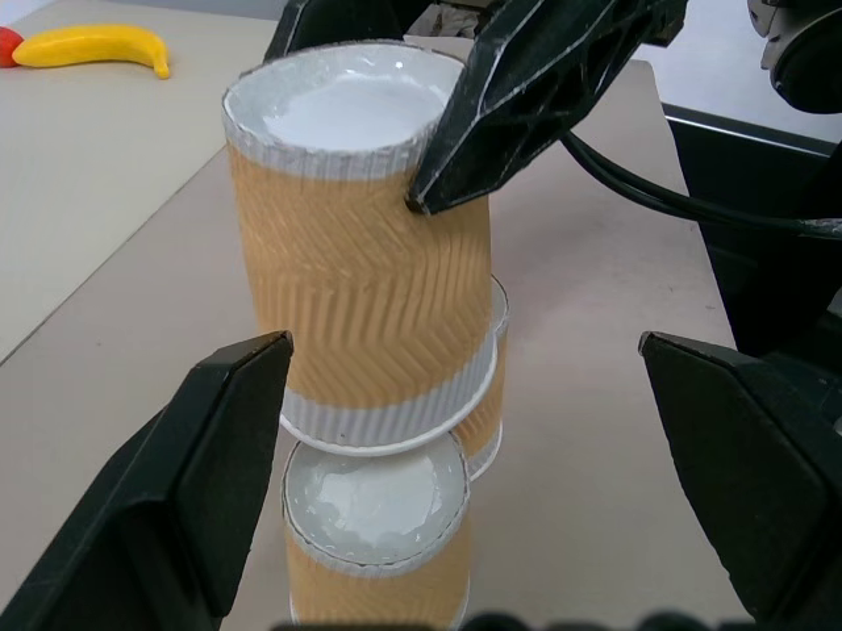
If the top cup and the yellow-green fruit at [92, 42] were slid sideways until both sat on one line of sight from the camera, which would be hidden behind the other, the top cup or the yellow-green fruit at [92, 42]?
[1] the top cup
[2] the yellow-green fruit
[2] the yellow-green fruit

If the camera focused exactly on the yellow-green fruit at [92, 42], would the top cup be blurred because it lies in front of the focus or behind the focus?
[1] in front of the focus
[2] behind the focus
[1] in front of the focus

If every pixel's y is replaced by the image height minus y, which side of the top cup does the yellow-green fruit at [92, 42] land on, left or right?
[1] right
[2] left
[2] left

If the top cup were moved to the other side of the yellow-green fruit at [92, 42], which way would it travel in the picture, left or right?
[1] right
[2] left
[2] left

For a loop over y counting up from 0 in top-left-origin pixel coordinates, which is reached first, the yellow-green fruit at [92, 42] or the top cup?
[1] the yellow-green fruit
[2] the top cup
[1] the yellow-green fruit

